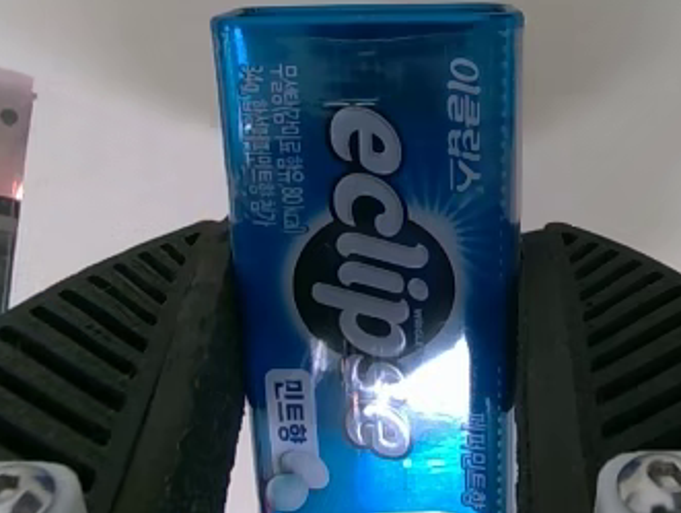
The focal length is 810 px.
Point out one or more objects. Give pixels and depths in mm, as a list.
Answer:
- blue box (373, 277): 104 mm

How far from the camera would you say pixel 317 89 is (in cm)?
9.8

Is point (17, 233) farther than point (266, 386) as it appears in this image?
Yes

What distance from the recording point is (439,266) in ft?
0.338

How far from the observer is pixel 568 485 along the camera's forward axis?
70 mm

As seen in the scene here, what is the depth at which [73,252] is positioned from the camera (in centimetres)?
18.1

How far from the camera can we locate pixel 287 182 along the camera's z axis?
0.102 m

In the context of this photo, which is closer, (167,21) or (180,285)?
(180,285)

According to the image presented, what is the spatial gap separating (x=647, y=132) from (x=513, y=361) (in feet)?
0.259

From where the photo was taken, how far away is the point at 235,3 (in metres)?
0.161

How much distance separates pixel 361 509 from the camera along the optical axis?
11.4 centimetres

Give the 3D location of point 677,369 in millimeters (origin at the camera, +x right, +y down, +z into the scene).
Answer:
(35, 12, 81)

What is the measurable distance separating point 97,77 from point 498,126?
0.101 metres

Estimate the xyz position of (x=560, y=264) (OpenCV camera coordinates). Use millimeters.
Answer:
(29, 1, 104)

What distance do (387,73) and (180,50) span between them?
0.267ft

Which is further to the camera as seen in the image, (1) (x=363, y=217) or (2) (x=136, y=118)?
(2) (x=136, y=118)

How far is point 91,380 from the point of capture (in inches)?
3.48
